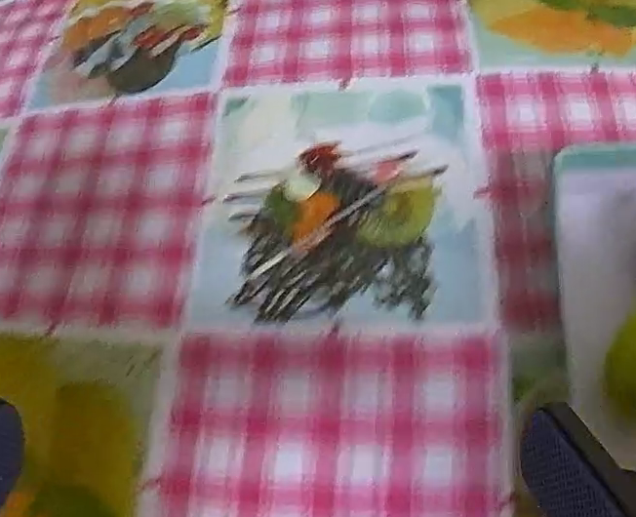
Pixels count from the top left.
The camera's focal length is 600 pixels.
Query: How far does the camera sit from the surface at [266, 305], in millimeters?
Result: Approximately 235 millimeters
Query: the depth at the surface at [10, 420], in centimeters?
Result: Approximately 9.4 centimeters
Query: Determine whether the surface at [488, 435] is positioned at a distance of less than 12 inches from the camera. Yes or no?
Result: Yes
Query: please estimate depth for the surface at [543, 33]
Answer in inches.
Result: Approximately 10.7 inches
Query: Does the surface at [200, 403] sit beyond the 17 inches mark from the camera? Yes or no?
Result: No
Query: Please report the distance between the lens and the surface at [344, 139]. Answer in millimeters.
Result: Approximately 265 millimeters
